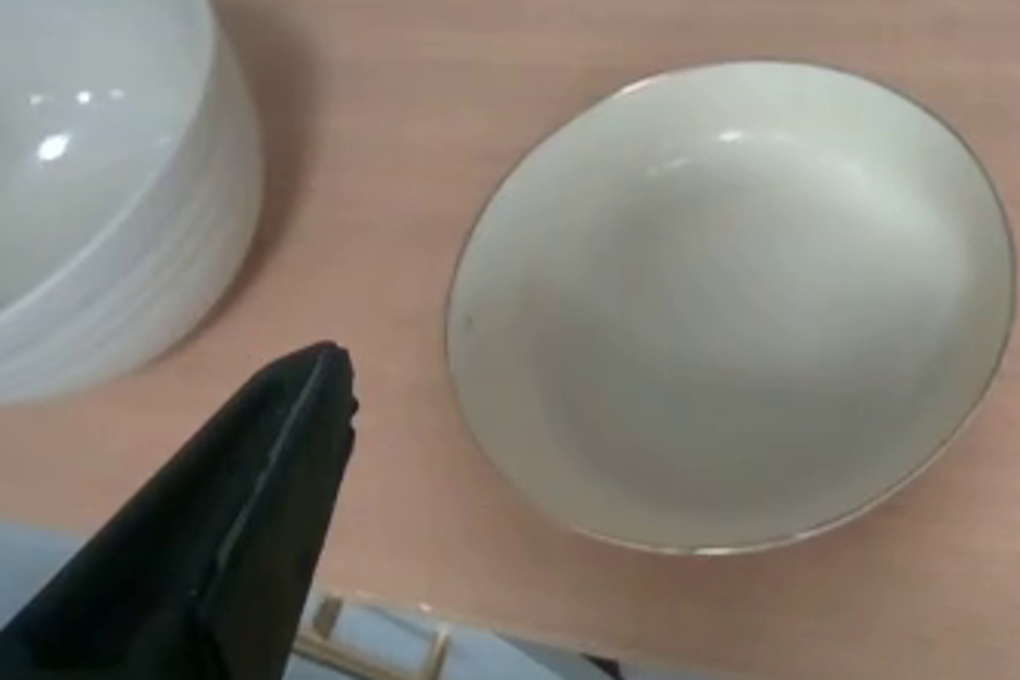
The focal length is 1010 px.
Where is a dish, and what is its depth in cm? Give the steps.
Location: (730, 304)
Edges: (448, 307), (1015, 307)
Span in pixels = 1015 - 448 = 567 px
Actual span: about 14.3 cm
Distance from the camera = focal length * actual span / span in pixels = 1010 * 14.3 / 567 = 25.5 cm
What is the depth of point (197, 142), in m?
0.253
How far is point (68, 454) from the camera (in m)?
0.297
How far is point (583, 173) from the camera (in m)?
0.292
